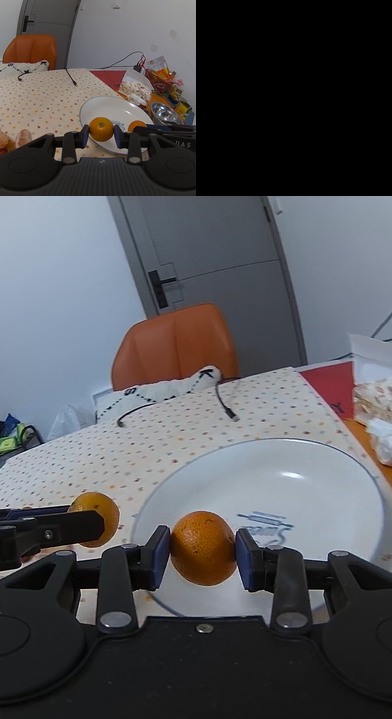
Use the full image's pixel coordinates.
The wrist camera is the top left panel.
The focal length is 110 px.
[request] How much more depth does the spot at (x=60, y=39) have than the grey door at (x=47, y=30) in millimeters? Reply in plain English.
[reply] 227 mm, approximately.
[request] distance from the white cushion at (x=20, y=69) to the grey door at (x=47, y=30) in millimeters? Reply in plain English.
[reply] Estimated: 1028 mm.
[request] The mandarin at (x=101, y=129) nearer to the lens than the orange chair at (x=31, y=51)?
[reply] Yes
